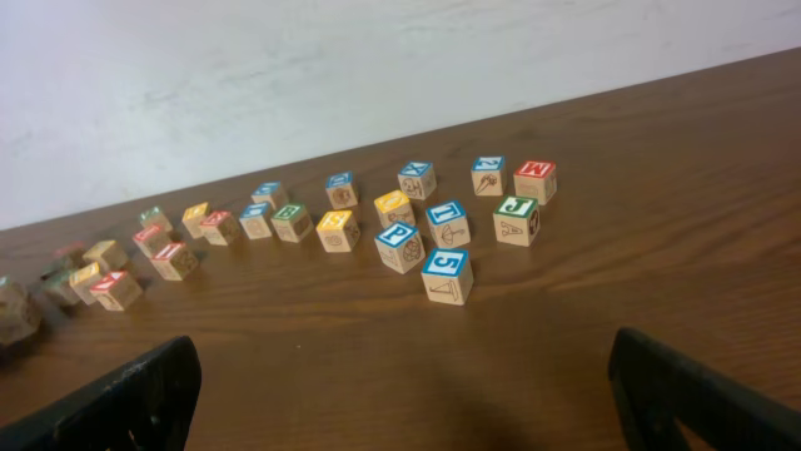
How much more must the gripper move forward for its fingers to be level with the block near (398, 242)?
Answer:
9.3 inches
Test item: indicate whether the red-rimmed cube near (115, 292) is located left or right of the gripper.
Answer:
Left
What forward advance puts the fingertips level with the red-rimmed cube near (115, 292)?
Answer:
10.7 inches
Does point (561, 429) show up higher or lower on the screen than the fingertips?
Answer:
Lower
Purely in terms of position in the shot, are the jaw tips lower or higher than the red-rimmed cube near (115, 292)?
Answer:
Lower
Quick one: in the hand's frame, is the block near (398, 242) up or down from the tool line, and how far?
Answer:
3.4 inches down
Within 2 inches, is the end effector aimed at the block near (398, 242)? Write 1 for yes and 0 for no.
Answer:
0
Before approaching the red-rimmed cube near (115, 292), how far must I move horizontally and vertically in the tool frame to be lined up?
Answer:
11.4 inches to the left and 6.5 inches down
